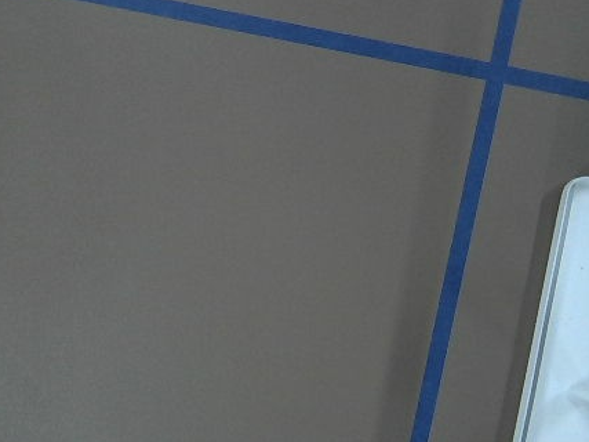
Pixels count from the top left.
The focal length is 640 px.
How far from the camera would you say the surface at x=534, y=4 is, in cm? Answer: 35.4 cm.
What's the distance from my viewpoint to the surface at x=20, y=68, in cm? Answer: The depth is 36.3 cm.
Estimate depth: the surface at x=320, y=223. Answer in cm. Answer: Around 35.9 cm.
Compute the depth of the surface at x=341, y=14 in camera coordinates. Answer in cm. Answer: Looks like 35.7 cm.
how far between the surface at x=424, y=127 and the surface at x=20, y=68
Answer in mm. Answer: Approximately 229 mm.
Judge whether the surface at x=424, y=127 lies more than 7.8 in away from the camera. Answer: Yes.
